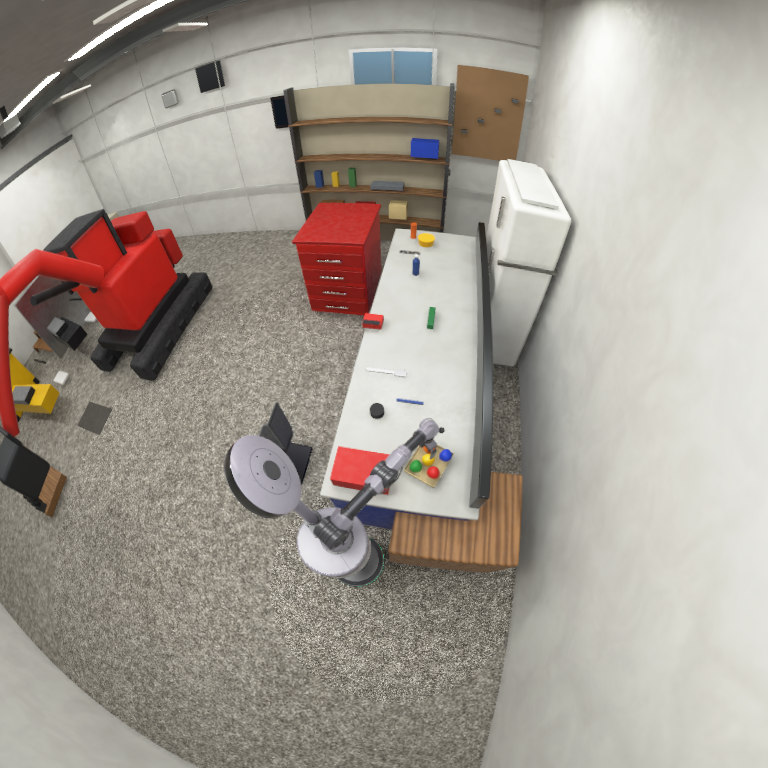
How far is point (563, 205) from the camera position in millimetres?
2236

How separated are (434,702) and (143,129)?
856.6cm

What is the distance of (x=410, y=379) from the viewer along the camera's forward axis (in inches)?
98.09

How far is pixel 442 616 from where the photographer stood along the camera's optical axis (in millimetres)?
2316

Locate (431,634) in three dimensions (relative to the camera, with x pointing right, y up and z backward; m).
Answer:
(0.383, -2.022, -2.233)

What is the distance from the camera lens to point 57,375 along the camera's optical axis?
3.758 m

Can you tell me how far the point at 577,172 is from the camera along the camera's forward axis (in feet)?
6.636

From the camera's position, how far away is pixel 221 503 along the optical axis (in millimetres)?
2886

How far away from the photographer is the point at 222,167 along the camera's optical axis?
4.479m

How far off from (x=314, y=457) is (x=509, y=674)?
260.0 centimetres

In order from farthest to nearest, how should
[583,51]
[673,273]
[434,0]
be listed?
[434,0], [583,51], [673,273]

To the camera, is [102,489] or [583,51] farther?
[102,489]

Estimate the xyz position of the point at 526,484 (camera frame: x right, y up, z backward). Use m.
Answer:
(1.264, -0.892, -2.771)

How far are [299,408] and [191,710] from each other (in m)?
3.310

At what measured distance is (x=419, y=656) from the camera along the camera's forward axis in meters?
2.127

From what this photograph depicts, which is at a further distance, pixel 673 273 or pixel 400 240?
pixel 400 240

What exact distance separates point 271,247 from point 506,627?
597.3cm

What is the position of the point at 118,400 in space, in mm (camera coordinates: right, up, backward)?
(-3503, -218, -3570)

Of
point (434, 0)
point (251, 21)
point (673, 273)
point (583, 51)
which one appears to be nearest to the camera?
point (673, 273)

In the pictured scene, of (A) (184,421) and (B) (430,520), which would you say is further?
(A) (184,421)

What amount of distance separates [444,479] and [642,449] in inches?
47.06

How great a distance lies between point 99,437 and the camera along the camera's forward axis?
3263 millimetres

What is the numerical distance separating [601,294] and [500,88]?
328.1 cm
